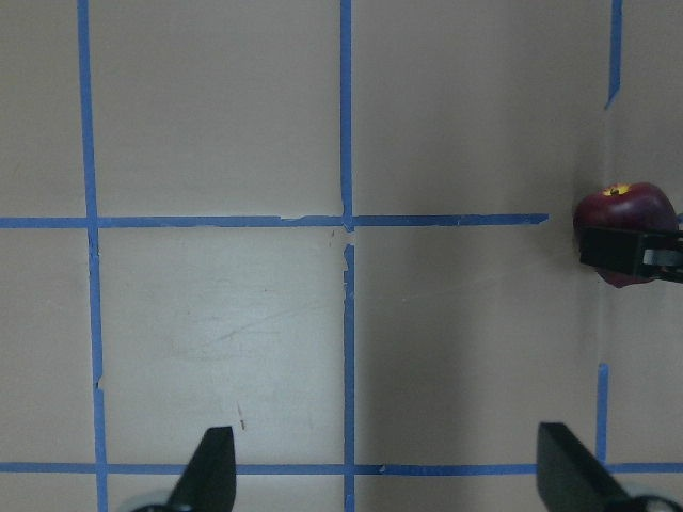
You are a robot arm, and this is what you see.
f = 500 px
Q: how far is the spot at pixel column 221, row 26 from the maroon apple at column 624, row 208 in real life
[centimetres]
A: I get 37.8 centimeters.
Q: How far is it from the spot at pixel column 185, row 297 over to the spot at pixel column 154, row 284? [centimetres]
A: Somewhere around 3.1 centimeters.
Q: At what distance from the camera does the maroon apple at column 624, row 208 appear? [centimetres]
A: Approximately 41.1 centimeters.
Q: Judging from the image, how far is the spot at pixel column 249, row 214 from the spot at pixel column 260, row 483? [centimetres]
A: approx 26.5 centimeters
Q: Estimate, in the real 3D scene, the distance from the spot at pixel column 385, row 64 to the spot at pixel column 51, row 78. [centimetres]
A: Around 29.9 centimeters.
